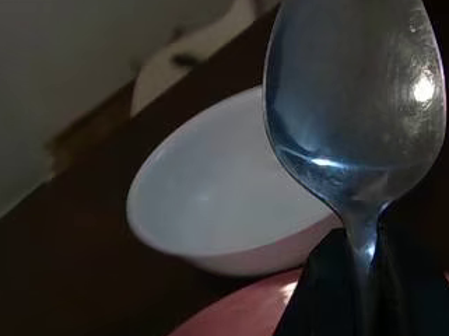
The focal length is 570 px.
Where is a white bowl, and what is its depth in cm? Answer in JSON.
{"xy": [211, 199], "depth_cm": 34.3}
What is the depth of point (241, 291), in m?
0.25
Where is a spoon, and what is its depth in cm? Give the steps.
Position in the image: (355, 101)
Opposite edges: (273, 148), (442, 139)
Span in pixels = √((442 - 273)² + (148 - 139)²) = 169 px
Actual span ≈ 3.6 cm
Depth = focal length × actual span / span in pixels = 570 × 3.6 / 169 = 12.1 cm
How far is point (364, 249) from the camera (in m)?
0.10
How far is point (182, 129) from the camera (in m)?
0.36
